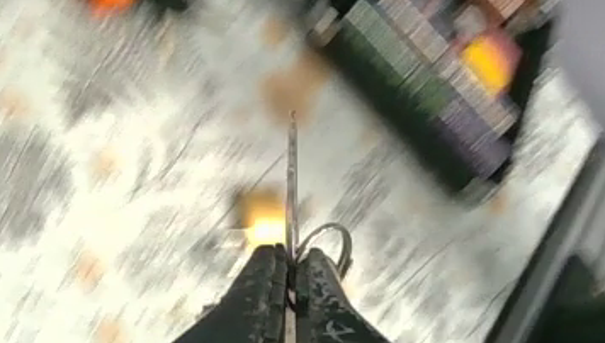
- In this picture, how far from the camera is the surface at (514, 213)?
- Approximately 25 inches.
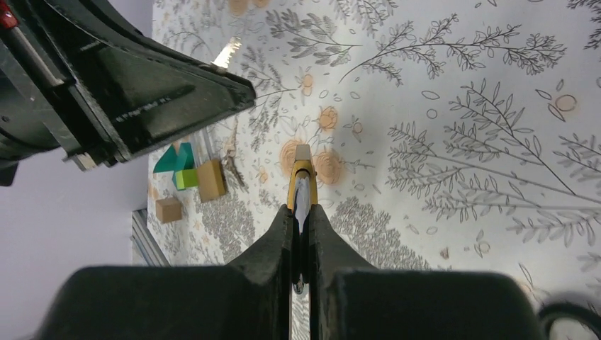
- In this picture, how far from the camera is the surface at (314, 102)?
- Approximately 10 inches.
